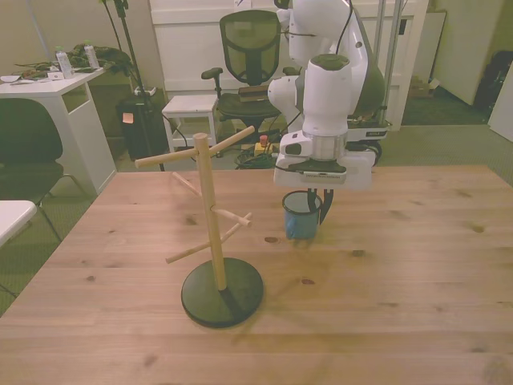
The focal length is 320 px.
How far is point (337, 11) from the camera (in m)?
0.674
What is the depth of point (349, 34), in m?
0.679
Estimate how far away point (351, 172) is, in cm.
63.4
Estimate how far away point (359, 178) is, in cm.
63.5
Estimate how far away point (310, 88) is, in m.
0.554
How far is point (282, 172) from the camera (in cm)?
65.7
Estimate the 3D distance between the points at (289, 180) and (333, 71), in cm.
22.9
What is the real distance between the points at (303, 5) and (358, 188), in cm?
41.9
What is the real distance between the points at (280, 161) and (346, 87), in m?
0.185
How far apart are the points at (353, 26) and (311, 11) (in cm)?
9.6
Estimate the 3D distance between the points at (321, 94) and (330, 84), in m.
0.021
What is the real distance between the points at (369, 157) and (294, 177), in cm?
15.4
